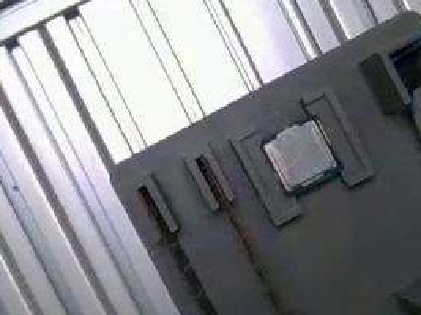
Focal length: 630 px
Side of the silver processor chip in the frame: right.
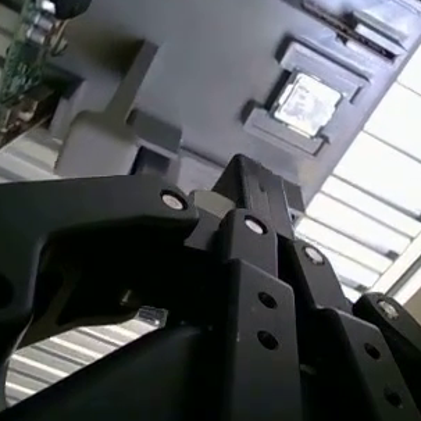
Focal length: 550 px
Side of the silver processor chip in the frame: right.
